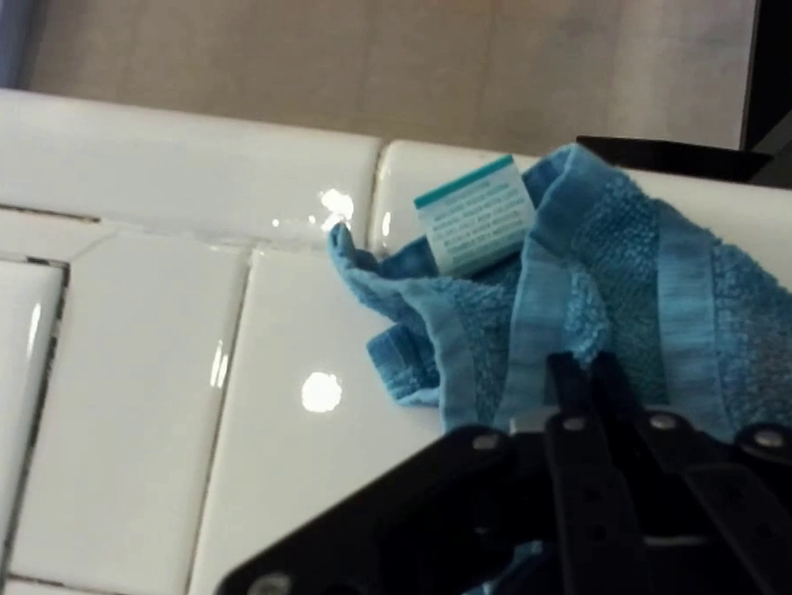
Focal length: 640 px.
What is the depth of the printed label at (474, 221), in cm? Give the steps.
Real size ≈ 3.1 cm
Edges: (428, 244), (528, 196)
Size in the image = √((528 - 428)² + (244 - 196)²) = 111 px
Depth = focal length · real size / size in the image = 640 · 3.1 / 111 = 17.9 cm
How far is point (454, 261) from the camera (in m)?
0.179
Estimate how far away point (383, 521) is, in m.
0.098
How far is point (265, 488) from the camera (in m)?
0.194
